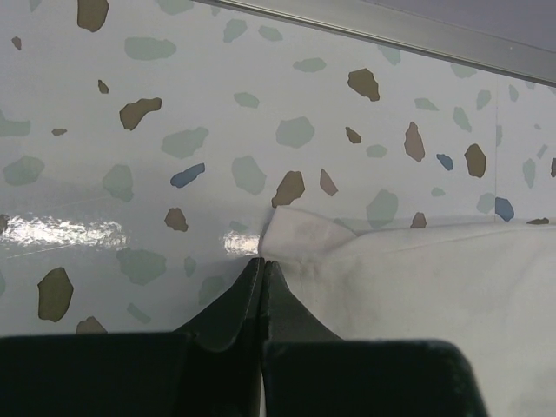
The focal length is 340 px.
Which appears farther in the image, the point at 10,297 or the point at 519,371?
the point at 519,371

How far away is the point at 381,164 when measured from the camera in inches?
6.83

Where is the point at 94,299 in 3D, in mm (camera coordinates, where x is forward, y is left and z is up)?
(135, 76, -35)

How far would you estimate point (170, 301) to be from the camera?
143 mm

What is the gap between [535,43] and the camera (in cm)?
22.1

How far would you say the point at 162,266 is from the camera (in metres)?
0.143

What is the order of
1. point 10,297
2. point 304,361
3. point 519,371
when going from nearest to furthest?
point 304,361, point 10,297, point 519,371

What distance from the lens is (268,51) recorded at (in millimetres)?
162

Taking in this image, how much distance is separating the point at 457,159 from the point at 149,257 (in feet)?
0.544

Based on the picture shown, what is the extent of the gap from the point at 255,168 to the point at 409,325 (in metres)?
0.109

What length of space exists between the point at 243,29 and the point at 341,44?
0.050 metres

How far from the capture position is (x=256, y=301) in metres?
0.096

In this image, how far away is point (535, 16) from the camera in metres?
0.208

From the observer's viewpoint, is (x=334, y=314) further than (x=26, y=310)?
Yes

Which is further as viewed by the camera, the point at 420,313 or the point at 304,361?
the point at 420,313

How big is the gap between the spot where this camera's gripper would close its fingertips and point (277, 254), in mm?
10

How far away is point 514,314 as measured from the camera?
0.610 feet

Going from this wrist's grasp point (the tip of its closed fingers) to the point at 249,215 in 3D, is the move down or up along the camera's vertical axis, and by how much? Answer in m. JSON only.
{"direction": "up", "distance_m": 0.023}

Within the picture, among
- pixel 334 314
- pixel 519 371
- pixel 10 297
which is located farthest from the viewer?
pixel 519 371

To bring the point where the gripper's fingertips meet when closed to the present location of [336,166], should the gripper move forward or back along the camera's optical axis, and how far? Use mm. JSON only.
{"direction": "forward", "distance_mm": 19}

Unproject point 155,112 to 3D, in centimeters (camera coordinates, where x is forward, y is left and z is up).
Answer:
(14.6, 5.5, 4.3)

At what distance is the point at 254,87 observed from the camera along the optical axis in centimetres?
15.9

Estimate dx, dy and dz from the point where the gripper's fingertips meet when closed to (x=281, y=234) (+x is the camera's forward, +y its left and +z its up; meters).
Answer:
(0.008, -0.007, 0.014)

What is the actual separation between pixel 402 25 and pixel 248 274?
173mm

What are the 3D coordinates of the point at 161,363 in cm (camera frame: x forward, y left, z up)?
(3.1, 1.1, -1.4)

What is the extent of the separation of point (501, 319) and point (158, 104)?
207mm

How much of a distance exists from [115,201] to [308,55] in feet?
0.372
